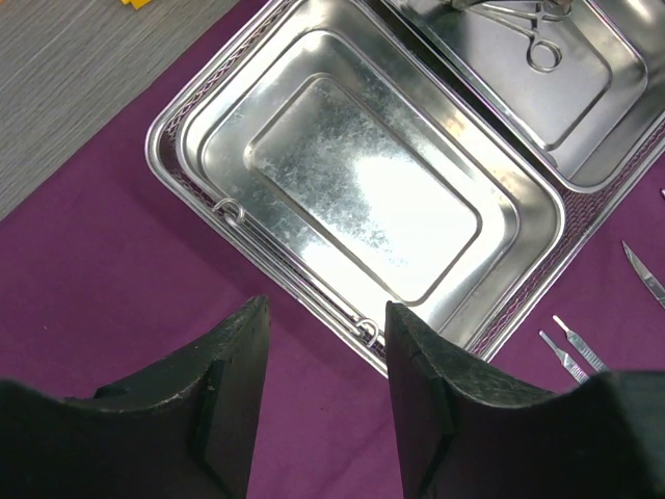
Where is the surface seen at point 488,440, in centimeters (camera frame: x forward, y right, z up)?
(5.2, 1.8, -2.2)

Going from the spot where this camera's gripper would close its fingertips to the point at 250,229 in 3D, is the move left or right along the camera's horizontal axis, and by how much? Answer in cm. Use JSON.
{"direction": "left", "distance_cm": 4.6}

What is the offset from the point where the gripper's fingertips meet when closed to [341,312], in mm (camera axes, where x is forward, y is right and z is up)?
(124, 8, -19)

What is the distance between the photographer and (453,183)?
346 millimetres

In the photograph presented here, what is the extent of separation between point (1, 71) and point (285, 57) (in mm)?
196

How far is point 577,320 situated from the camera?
36.7 centimetres

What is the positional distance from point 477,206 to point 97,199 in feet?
0.92

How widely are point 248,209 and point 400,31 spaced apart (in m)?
0.16

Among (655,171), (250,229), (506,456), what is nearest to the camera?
(506,456)

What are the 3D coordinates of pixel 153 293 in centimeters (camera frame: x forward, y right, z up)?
(32.0, -12.8, -3.2)

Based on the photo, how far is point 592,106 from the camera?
0.37 metres

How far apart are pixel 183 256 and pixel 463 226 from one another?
212 millimetres

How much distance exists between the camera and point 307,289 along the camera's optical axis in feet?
0.88

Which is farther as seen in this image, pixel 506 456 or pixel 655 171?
pixel 655 171

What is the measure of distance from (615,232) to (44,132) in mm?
447

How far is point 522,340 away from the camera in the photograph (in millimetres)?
360

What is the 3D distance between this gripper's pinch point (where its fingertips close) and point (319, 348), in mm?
196

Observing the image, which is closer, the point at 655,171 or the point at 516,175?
the point at 516,175

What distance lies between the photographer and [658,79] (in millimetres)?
355

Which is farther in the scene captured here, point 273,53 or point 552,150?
point 552,150

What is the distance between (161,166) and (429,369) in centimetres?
21.7

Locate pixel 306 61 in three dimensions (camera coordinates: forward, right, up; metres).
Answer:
(0.329, -0.019, 0.137)

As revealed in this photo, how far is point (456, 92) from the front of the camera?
304 millimetres

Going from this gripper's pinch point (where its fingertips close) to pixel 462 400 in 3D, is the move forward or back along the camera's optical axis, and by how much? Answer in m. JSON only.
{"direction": "back", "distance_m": 0.087}

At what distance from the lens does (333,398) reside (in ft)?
1.11

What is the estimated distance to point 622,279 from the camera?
1.222 ft

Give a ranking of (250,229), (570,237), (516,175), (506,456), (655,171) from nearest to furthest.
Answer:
(506,456) < (250,229) < (570,237) < (516,175) < (655,171)
